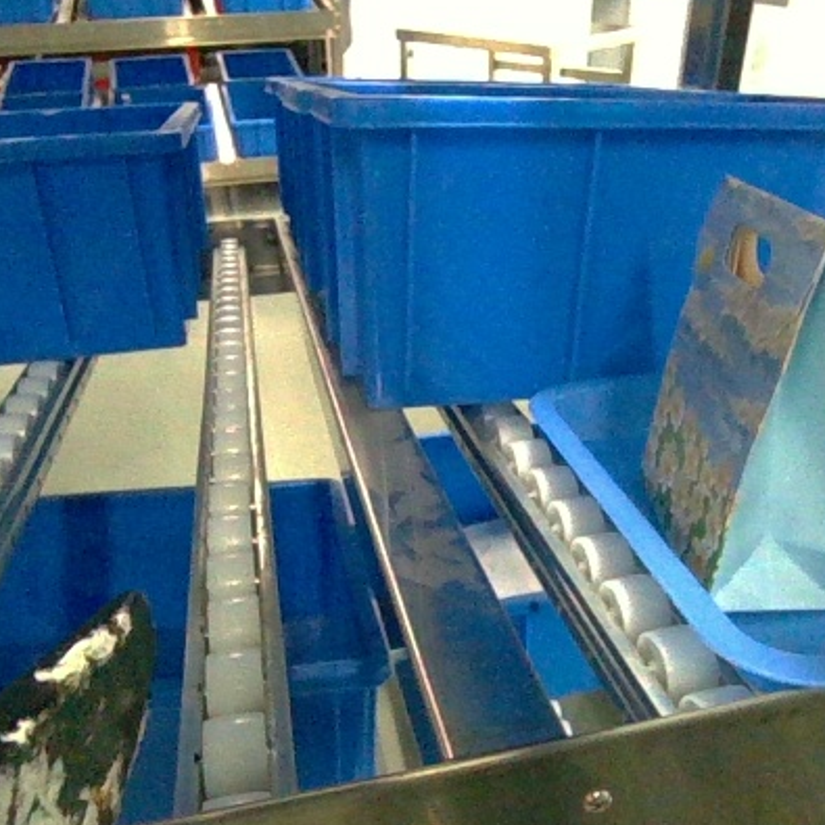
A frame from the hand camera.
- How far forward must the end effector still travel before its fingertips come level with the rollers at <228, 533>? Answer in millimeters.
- 261 millimeters.
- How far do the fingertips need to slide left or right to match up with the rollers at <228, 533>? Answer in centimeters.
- Left: 11.1 centimeters.
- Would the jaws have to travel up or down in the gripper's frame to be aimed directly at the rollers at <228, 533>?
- Down.
